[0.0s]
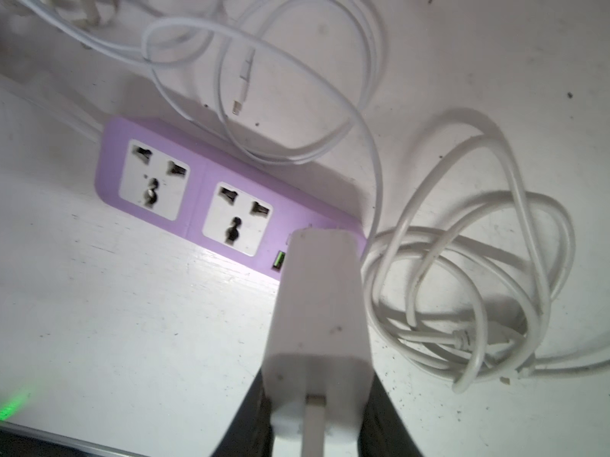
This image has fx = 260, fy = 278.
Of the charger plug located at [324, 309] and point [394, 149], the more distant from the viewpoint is point [394, 149].
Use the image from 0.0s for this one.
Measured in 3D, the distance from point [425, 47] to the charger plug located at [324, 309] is 6.0 inches.
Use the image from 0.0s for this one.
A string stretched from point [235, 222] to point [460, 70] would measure 6.2 inches.
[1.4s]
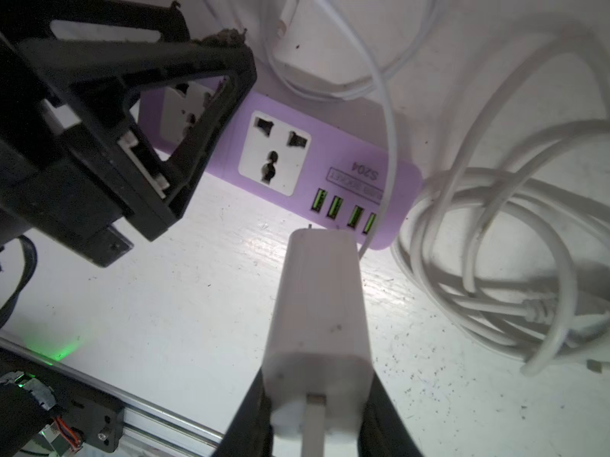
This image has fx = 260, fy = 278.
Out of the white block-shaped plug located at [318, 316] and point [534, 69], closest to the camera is the white block-shaped plug located at [318, 316].
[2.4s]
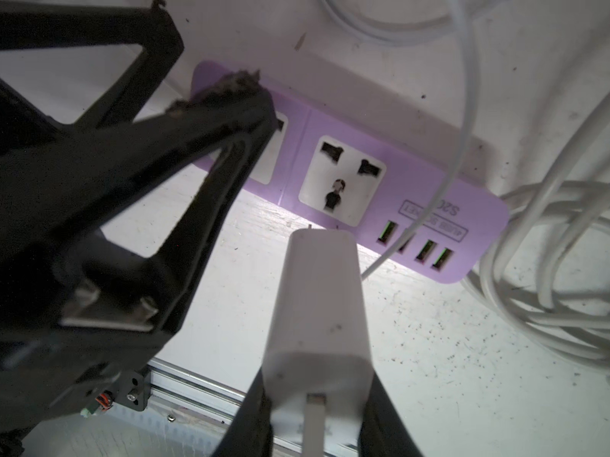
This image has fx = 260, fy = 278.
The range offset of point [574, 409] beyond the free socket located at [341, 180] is 2.6 inches.
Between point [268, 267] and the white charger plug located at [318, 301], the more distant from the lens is point [268, 267].
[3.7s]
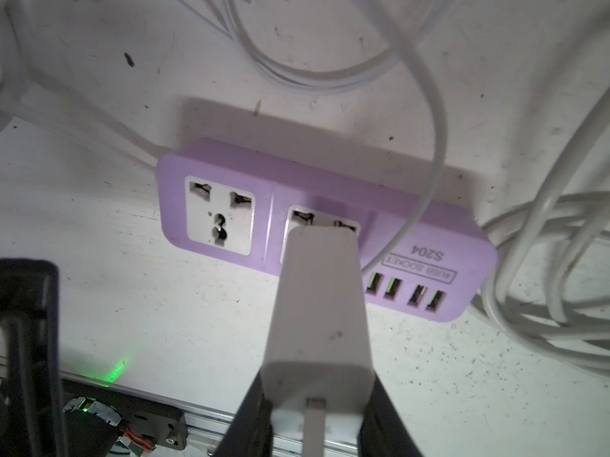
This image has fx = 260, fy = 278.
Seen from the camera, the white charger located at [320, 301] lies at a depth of 2.9 inches.
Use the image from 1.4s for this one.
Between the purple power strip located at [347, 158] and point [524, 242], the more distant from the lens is point [524, 242].
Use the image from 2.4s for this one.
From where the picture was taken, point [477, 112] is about 4.9 inches away.
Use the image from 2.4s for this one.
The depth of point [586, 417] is 7.5 inches.
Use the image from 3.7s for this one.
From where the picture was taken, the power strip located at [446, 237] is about 4.3 inches away.
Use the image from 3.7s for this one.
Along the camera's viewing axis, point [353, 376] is 2.5 inches out.
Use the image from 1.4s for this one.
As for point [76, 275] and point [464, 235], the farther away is point [76, 275].
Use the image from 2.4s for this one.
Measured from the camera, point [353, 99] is 5.3 inches away.
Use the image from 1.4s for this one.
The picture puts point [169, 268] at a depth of 8.5 inches.
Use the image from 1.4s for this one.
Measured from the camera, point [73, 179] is 3.2 inches away.
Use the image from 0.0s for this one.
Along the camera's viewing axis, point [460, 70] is 5.7 inches out.
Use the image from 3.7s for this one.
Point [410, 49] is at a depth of 4.1 inches.
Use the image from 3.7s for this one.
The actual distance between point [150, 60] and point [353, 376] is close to 6.1 inches.
